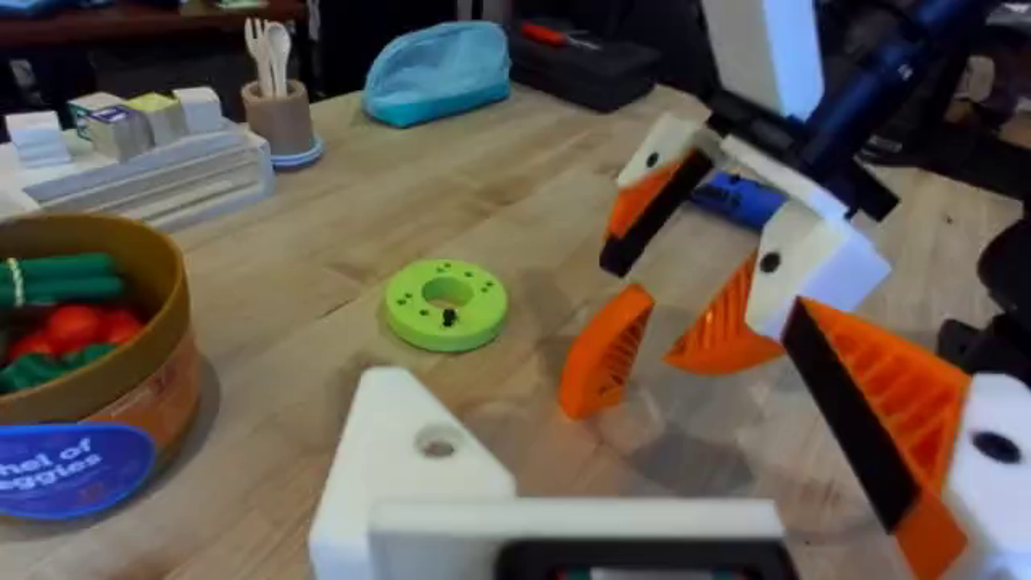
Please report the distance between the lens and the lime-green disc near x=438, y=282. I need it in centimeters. Estimated at 44.1 centimeters.
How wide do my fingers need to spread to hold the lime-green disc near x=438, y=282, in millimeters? 86 millimeters wide.
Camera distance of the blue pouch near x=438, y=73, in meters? Estimated at 0.708 meters.
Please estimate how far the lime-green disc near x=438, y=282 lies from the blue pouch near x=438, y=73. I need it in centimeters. They're about 37.4 centimeters apart.
